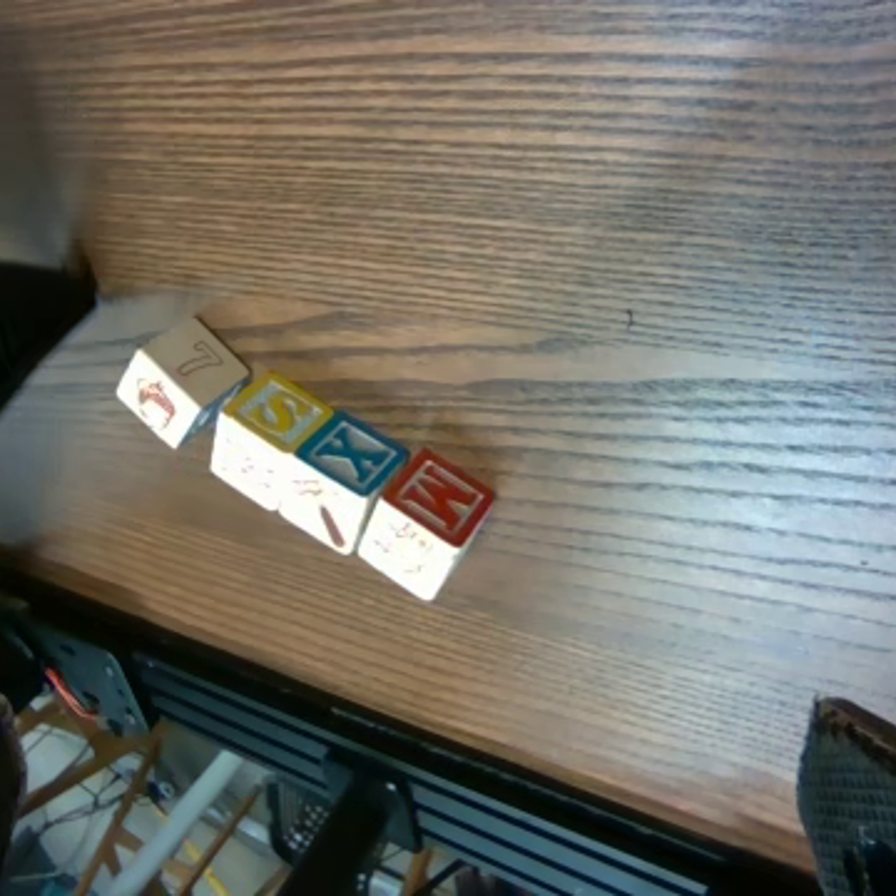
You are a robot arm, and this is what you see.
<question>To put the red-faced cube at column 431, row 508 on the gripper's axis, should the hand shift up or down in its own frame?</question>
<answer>Down</answer>
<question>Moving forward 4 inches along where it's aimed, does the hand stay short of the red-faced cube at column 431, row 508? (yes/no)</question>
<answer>Yes</answer>
